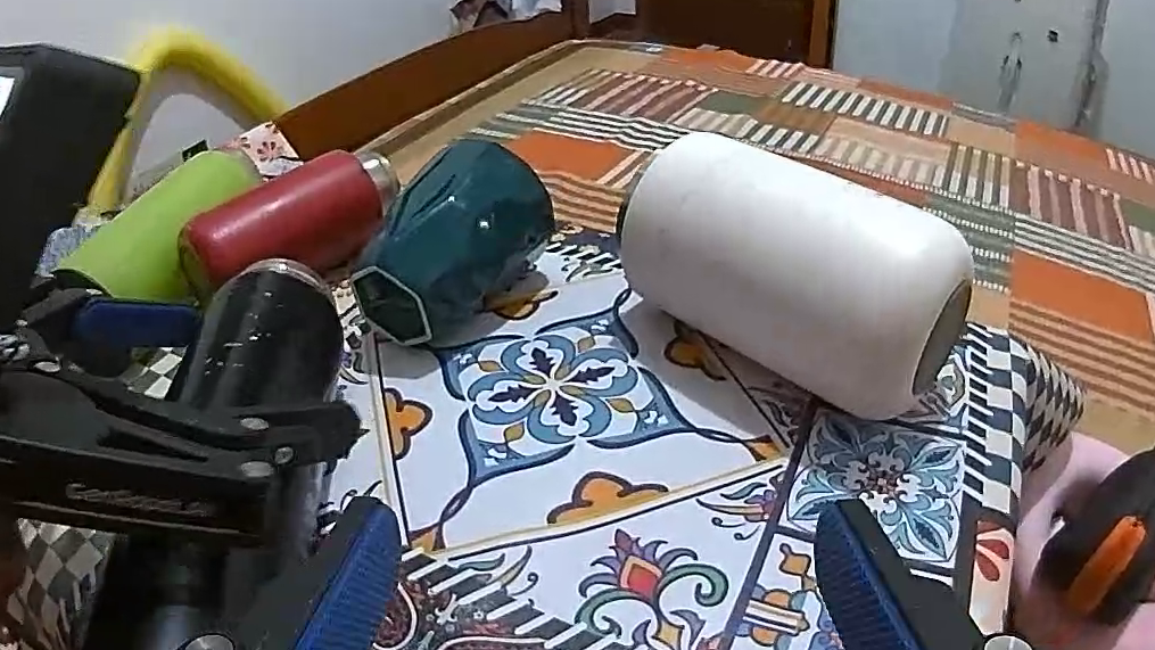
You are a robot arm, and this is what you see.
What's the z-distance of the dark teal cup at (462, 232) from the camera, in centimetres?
around 29.9 centimetres
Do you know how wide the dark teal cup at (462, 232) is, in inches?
around 2.5 inches
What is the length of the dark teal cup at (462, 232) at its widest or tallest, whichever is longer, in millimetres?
around 104 millimetres
